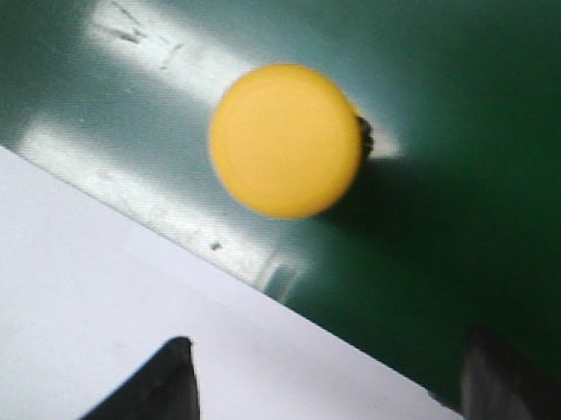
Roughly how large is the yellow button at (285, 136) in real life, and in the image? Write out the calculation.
Actual span ≈ 2.6 cm
Opposite edges: (285, 64), (285, 217)
Span in the image = 217 − 64 = 153 px
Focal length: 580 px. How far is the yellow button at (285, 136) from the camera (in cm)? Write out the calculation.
Distance from the camera = focal length × actual span / span in the image = 580 × 2.6 / 153 = 9.9 cm
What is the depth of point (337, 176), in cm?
9.9
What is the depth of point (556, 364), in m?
0.214
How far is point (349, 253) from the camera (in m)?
0.217
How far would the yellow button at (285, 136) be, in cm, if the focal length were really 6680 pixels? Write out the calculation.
Distance from the camera = focal length × actual span / span in the image = 6680 × 2.6 / 153 = 113.5 cm
